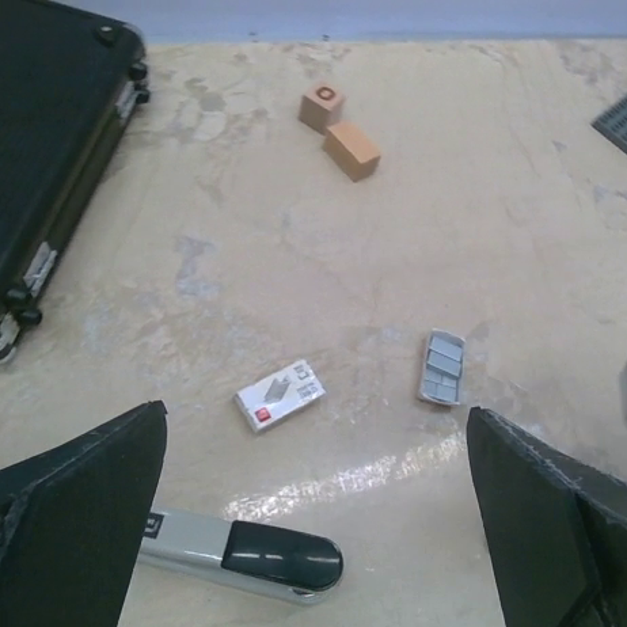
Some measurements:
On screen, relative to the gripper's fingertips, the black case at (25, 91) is higher.
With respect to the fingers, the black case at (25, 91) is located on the left.
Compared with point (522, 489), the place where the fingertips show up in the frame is higher.
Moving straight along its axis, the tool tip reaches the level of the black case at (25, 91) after 299 millimeters.
